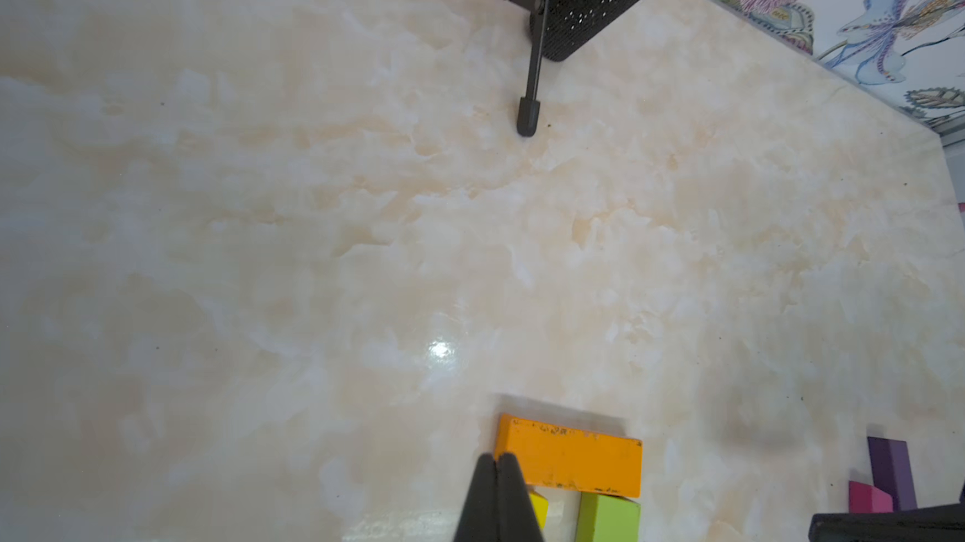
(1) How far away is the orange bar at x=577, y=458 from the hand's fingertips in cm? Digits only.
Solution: 11.8
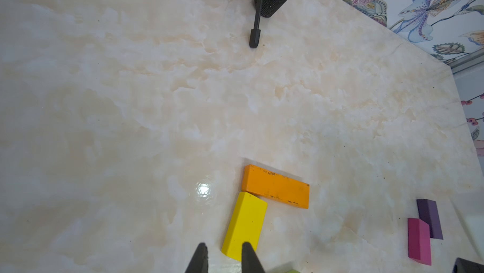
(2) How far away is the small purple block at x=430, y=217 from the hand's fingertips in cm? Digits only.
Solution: 41.2
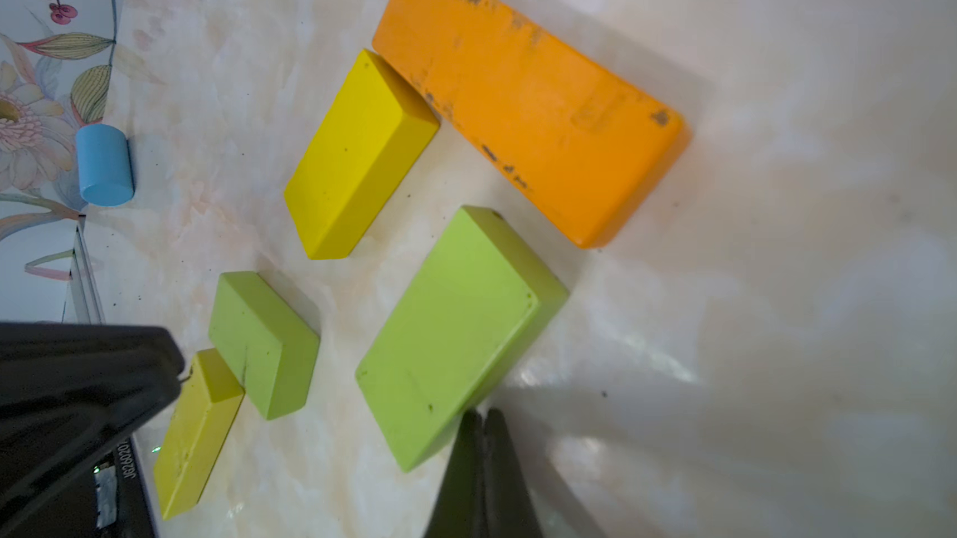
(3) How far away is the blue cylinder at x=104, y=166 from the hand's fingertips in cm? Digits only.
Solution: 36.7
